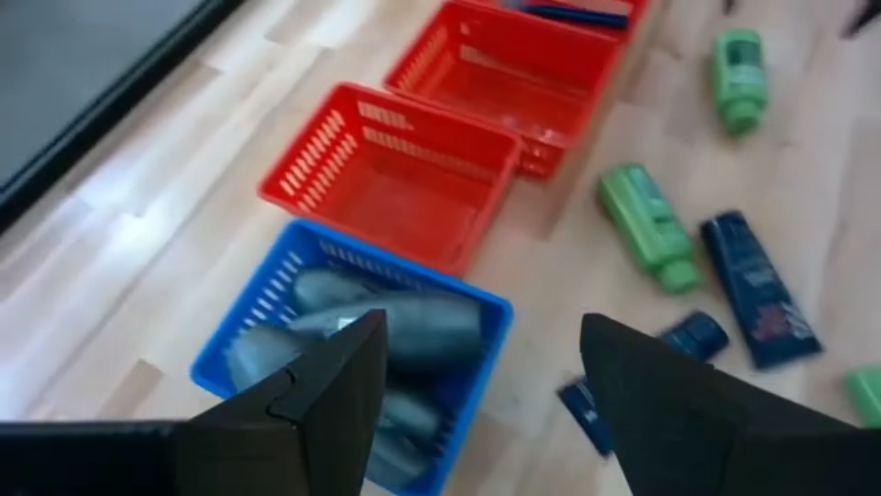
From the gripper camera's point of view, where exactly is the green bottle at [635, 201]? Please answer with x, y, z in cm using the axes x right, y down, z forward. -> (13.6, -3.6, 31.6)
